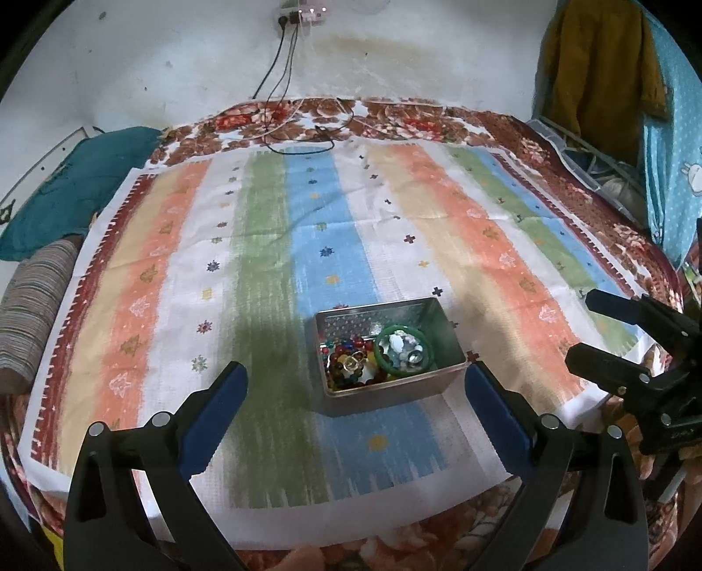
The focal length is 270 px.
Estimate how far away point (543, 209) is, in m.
0.612
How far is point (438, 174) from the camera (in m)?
0.639
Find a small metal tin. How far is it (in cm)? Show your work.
Position in the image: (425, 314)
Endpoints: (384, 303), (397, 404)
Size in the image = √((397 − 384)² + (404 − 303)²) = 102 px
True size ≈ 10.9 cm
Distance from the camera = focal length × true size ÷ size in the image = 270 × 10.9 ÷ 102 = 28.9 cm
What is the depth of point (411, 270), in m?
0.407
